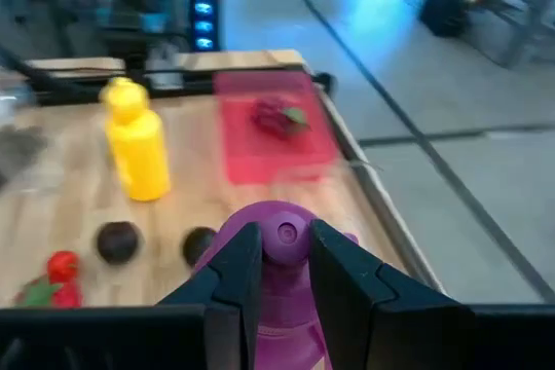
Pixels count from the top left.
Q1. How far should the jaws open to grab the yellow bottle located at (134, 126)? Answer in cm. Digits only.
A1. 7.0

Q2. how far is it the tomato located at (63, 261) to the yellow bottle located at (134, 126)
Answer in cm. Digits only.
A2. 19.1

